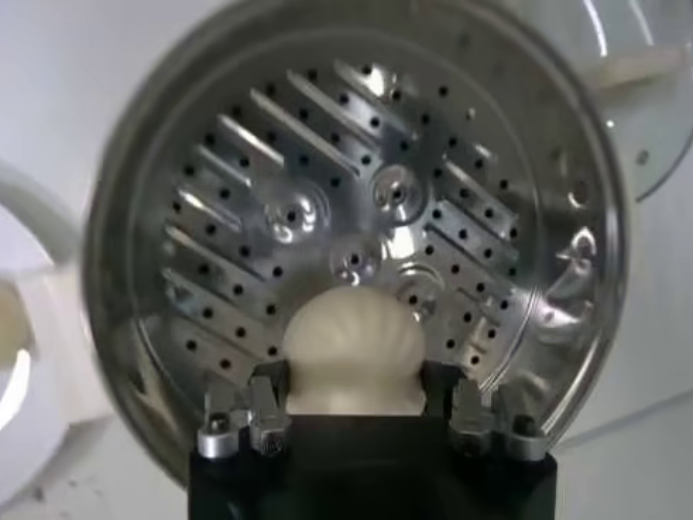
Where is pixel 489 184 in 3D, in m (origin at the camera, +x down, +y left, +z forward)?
(-0.053, -0.099, 0.325)

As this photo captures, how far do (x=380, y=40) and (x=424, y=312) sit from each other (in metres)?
0.179

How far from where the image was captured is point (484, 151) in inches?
12.66

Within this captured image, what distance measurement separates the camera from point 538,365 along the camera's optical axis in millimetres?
312

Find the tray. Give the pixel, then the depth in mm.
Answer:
(343, 240), 302 mm

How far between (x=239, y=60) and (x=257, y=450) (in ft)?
0.691

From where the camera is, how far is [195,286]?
0.281 m

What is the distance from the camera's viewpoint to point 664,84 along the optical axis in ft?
1.695

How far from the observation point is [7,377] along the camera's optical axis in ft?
1.266

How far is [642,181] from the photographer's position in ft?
1.730

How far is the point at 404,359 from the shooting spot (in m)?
0.235

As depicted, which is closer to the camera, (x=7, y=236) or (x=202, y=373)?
(x=202, y=373)

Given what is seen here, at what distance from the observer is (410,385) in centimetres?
23.4

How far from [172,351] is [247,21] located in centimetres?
18.7

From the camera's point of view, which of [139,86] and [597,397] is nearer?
[139,86]

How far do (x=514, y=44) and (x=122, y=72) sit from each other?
315mm

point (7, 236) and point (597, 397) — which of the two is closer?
point (7, 236)

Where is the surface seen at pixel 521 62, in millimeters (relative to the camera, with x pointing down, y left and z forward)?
(-110, -98, 260)

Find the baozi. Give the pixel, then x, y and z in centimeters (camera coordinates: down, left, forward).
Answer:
(353, 349), at (4.5, -0.3, 23.2)
